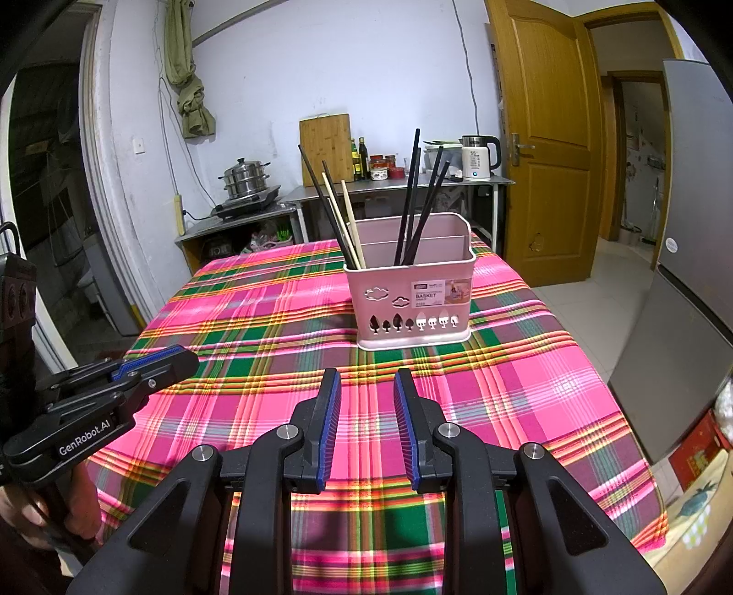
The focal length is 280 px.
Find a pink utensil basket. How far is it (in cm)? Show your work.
Location: (418, 304)
Opposite edges: (349, 286), (472, 276)
Span in the image = √((472 − 349)² + (286 − 276)²) = 123 px
Real span ≈ 13.9 cm
Distance from the camera = focal length × real span ÷ span in the image = 280 × 13.9 ÷ 123 = 31.6 cm
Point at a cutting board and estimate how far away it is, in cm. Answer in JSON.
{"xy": [326, 135], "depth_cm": 145.9}
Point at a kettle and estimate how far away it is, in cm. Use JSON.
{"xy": [477, 158], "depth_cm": 116.3}
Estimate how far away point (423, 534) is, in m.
0.163
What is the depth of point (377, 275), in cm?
30.3
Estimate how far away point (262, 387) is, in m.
0.321
